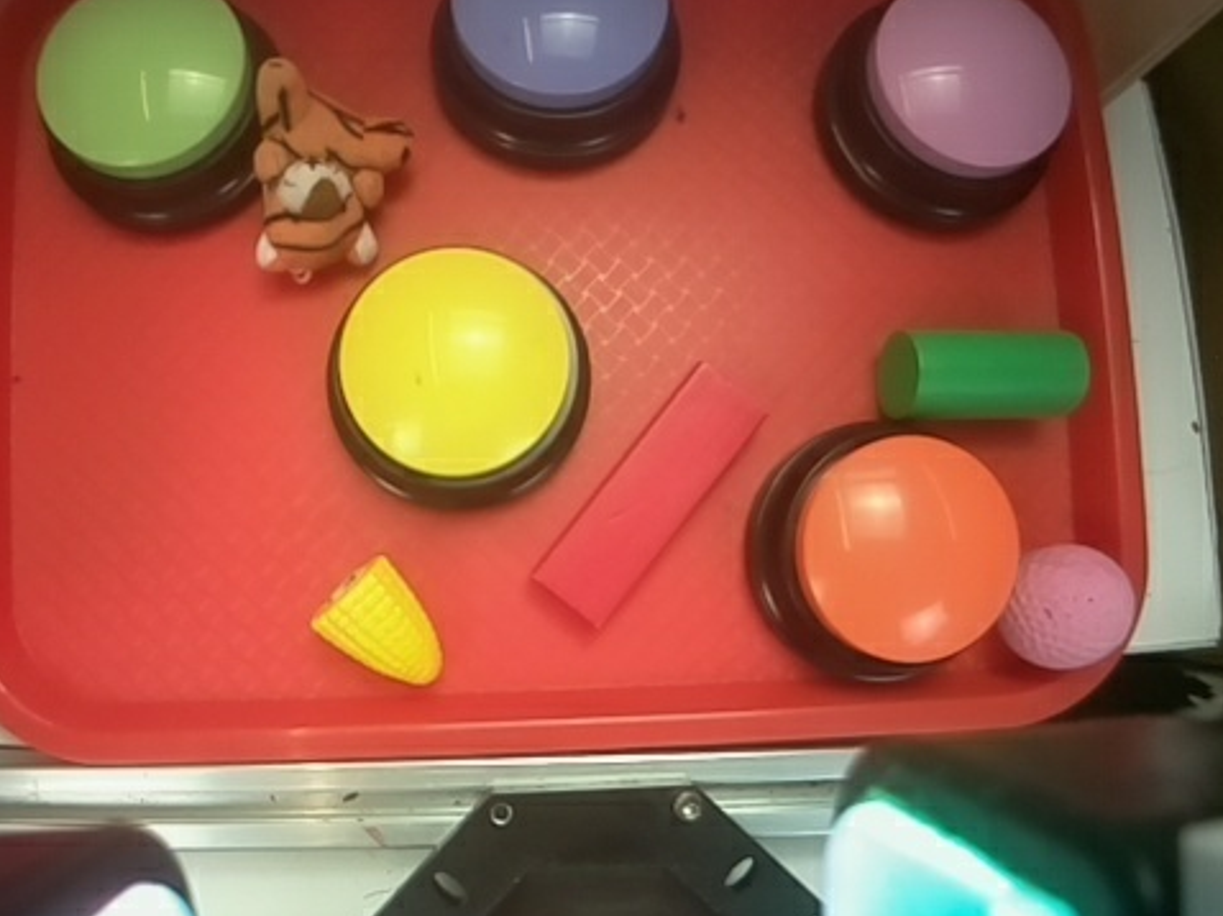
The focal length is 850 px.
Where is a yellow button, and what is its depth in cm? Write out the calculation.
Location: (461, 364)
Edges: (457, 246), (457, 507)
Apparent size = 507 - 246 = 261 px
Real size ≈ 8.0 cm
Depth = focal length * real size / apparent size = 850 * 8.0 / 261 = 26.1 cm
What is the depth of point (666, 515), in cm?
27.9
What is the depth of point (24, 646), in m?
0.283
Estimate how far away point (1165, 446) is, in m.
0.308
